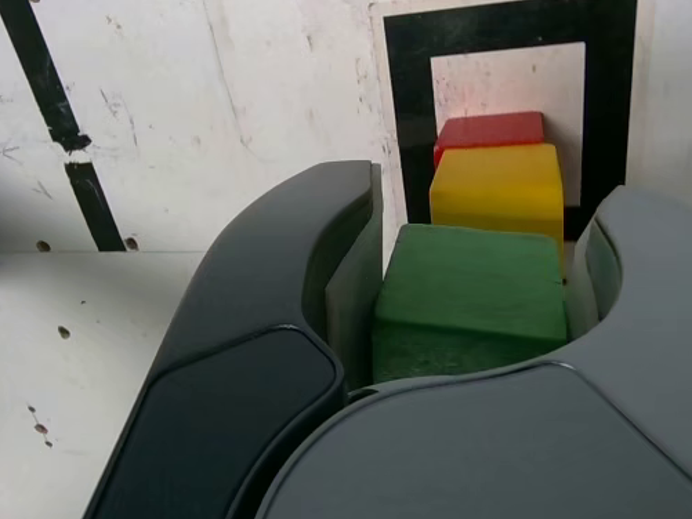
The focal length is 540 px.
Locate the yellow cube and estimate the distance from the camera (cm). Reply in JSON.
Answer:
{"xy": [495, 191], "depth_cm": 16.4}

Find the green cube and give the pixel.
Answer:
(471, 316)

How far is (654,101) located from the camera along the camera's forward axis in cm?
20.5

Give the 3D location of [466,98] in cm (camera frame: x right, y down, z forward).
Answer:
(5.1, -6.8, 22.4)

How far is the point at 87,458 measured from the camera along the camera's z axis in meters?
0.44

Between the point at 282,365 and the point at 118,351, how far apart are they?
1.081ft

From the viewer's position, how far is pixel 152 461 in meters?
0.06

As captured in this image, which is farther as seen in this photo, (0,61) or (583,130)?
(0,61)

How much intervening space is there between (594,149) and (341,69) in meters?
0.11

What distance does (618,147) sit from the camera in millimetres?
217

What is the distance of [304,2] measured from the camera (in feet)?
0.73

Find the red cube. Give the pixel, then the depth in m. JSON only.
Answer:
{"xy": [489, 127], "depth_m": 0.210}

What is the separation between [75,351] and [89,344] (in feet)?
0.05

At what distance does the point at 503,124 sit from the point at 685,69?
71mm

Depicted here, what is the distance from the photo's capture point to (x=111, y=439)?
417 millimetres

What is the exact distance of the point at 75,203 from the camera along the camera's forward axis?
1.027 ft

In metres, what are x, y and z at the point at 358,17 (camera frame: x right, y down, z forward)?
(0.005, -0.101, 0.220)

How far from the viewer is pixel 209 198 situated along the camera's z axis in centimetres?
28.5

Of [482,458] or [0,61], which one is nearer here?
[482,458]

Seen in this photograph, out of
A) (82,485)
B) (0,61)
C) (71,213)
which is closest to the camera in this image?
(0,61)
